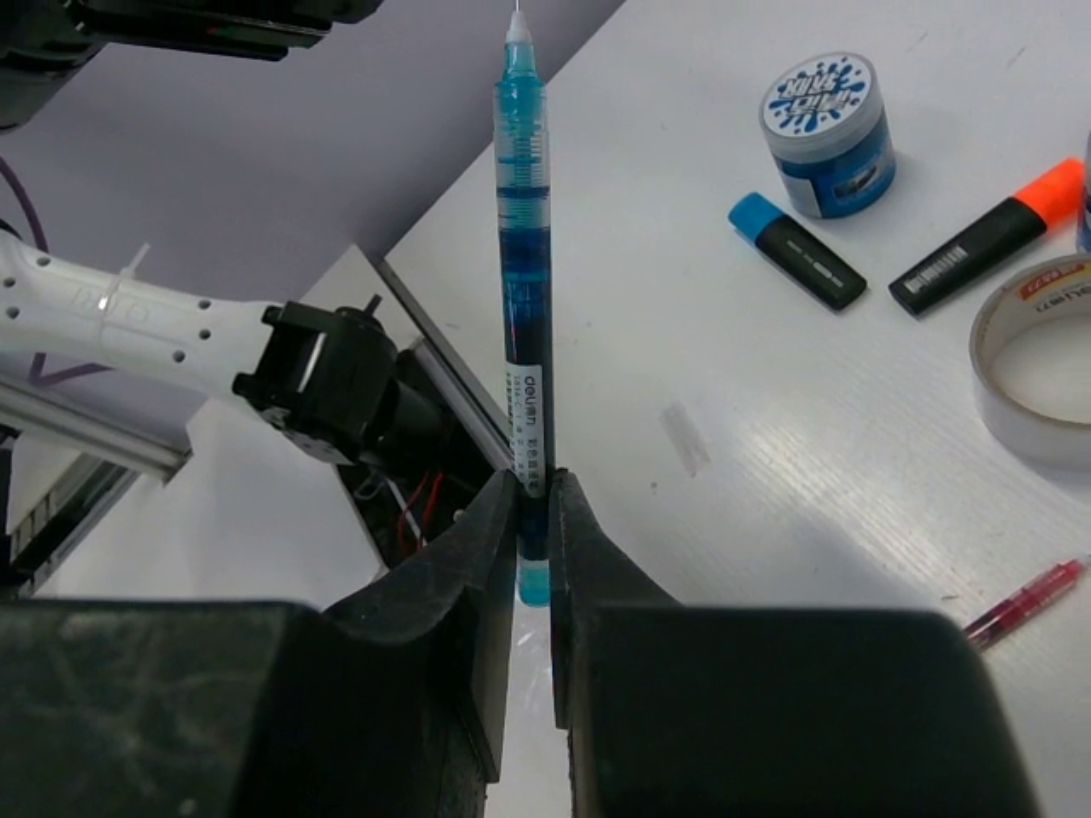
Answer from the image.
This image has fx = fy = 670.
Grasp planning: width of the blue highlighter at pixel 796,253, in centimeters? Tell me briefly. The blue highlighter at pixel 796,253: about 2.8 centimeters.
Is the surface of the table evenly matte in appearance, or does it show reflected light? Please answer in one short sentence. The table surface shows a glare of reflected light.
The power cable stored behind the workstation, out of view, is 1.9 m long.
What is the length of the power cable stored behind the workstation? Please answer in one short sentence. The power cable is 1.9 m long.
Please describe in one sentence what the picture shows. A dark robotic gripper holds a blue pen upright above a white table on which highlighters, a blue jar, a roll of tape and a red pen are placed, with a white robotic arm visible to the left.
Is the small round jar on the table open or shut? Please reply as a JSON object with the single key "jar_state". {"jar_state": "shut"}
